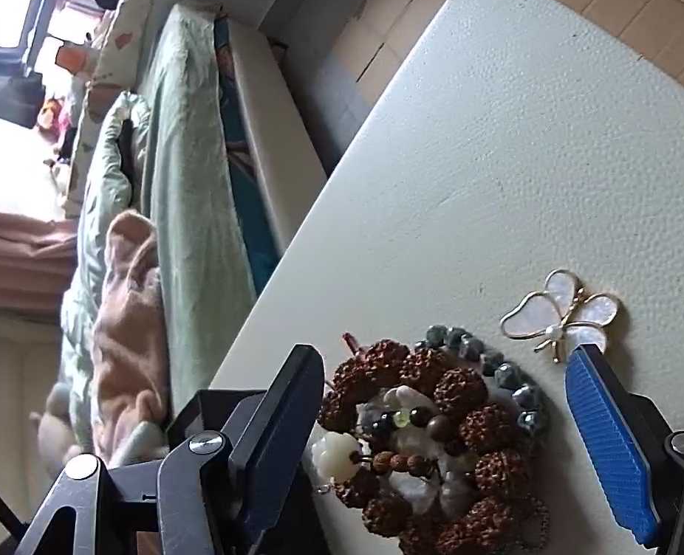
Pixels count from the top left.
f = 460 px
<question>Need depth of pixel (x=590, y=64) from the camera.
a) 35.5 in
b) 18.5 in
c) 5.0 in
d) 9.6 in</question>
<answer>c)</answer>
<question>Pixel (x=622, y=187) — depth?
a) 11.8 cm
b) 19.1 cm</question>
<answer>a)</answer>
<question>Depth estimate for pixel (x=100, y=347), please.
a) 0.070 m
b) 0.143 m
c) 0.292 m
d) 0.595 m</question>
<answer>d)</answer>
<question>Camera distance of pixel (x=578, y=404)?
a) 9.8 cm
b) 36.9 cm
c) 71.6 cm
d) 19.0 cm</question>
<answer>a)</answer>
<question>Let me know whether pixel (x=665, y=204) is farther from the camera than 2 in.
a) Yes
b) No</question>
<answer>a)</answer>
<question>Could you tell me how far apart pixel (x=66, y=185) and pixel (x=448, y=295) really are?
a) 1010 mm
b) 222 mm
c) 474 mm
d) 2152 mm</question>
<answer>d)</answer>
